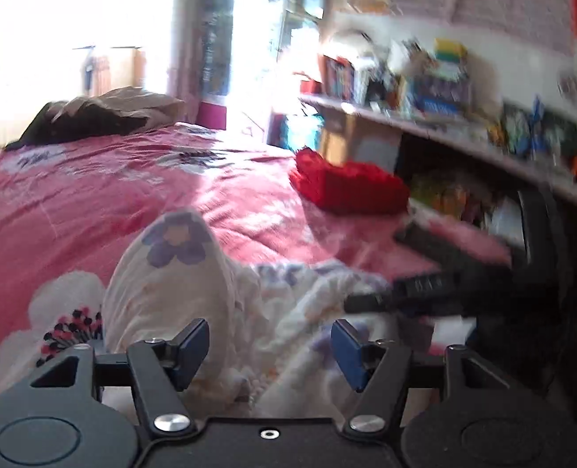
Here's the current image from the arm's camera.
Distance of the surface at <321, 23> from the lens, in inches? 69.7 inches
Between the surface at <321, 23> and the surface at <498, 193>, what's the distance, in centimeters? 145.5 centimeters
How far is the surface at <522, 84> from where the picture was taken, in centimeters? 115.3 centimeters
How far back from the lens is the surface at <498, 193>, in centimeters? 118.8 centimeters
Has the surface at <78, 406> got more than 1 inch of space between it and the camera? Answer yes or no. yes
